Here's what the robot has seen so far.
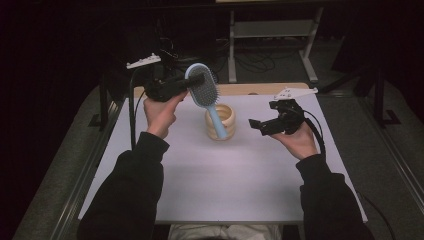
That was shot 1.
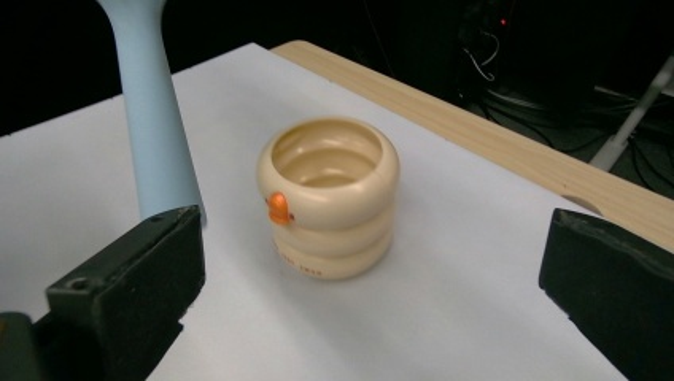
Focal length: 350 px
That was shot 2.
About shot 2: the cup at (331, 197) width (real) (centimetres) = 8.7
